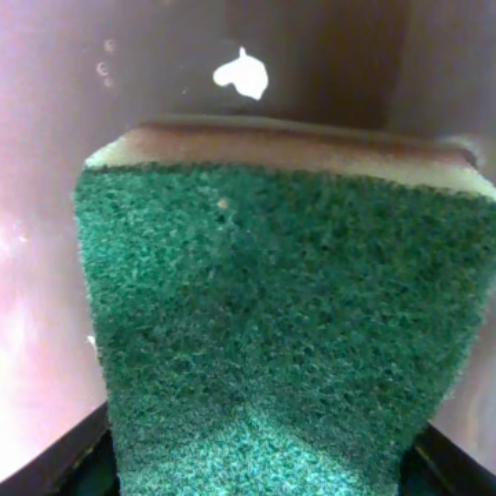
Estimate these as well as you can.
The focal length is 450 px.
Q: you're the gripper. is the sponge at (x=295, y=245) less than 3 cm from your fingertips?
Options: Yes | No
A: No
